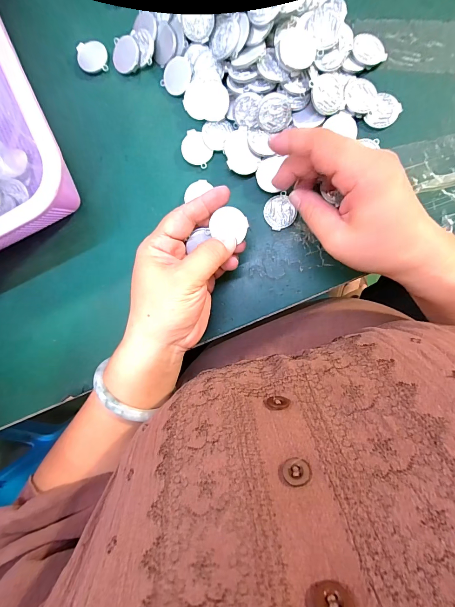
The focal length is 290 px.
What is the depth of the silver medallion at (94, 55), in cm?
28.5
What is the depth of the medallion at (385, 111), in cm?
25.4
